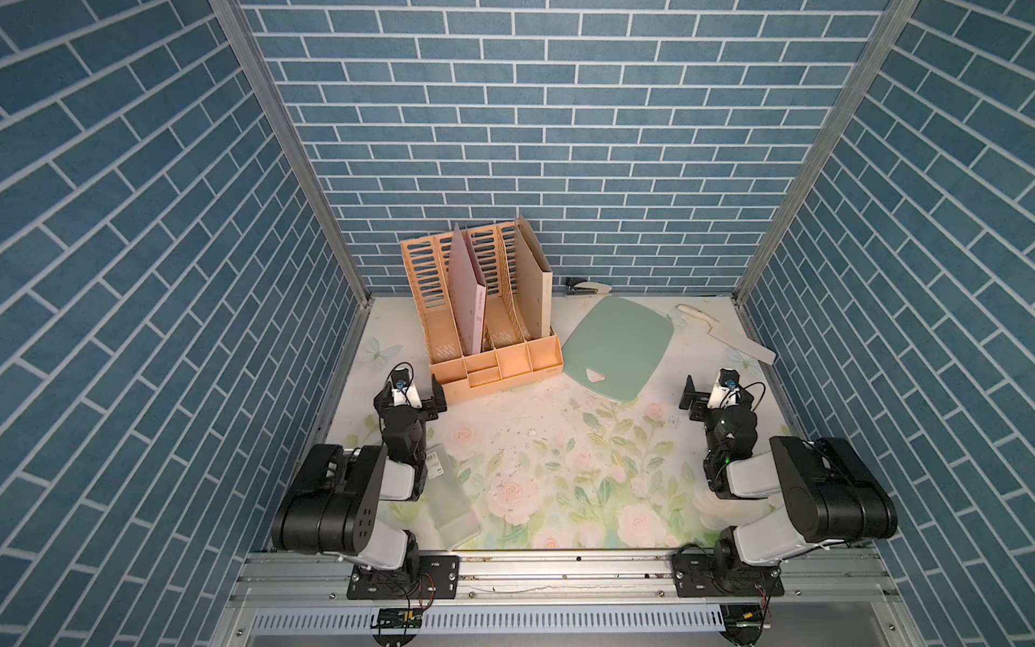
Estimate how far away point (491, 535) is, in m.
0.804
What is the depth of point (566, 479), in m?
0.877
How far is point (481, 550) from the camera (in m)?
0.791
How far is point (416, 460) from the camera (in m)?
0.727
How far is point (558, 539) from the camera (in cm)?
79.6
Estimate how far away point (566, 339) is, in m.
1.124
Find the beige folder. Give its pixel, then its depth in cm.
(534, 296), 97.4 cm
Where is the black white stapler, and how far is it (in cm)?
(573, 285), 122.3 cm
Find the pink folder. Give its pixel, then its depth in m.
(469, 312), 0.921 m
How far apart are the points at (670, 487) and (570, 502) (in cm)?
22.4
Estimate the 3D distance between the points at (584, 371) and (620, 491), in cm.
31.5
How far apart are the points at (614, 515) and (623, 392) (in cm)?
30.0
